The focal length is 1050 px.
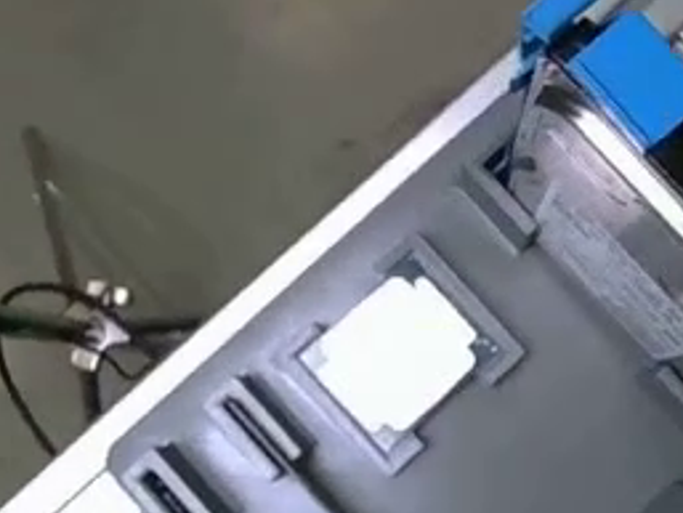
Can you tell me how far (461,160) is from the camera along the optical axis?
37.8 cm

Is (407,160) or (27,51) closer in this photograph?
(407,160)

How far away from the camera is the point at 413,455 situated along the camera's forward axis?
35.5 cm

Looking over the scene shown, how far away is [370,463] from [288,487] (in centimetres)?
3.0

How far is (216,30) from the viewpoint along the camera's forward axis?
1307 millimetres

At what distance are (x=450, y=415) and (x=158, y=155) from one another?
38.34 inches

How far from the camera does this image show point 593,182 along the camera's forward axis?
0.812 feet

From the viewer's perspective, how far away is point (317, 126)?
1.277 meters

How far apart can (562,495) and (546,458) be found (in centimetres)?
1.4

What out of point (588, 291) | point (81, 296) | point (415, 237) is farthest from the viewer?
point (81, 296)

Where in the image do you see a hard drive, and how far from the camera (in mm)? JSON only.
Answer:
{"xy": [671, 229], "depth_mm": 226}

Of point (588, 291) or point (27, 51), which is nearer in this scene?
point (588, 291)

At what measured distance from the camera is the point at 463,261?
0.372 m

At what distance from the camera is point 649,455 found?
1.166 feet

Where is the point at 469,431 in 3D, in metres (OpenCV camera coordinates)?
(0.045, 0.062, 0.363)

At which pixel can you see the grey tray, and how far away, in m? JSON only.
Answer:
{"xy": [562, 466], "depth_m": 0.358}

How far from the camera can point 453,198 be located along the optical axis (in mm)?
376

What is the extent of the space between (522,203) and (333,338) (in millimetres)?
80

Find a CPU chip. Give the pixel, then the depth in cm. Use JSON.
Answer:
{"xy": [397, 360], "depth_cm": 35.7}

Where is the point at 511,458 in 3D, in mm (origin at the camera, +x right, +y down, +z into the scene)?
(60, 71, 360)
